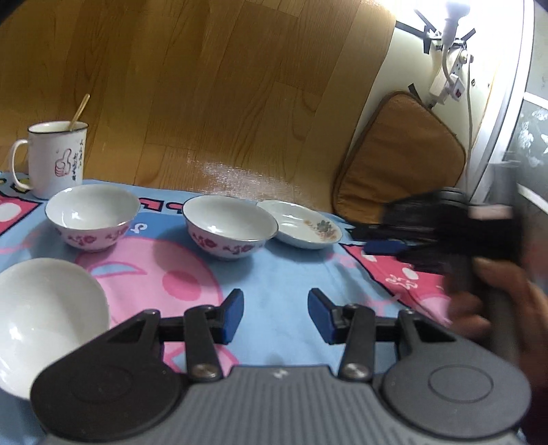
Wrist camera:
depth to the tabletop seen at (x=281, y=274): 25 centimeters
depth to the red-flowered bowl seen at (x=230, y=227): 27 centimeters
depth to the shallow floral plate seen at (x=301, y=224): 36 centimeters
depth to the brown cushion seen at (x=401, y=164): 49 centimeters
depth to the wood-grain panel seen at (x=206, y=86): 33 centimeters
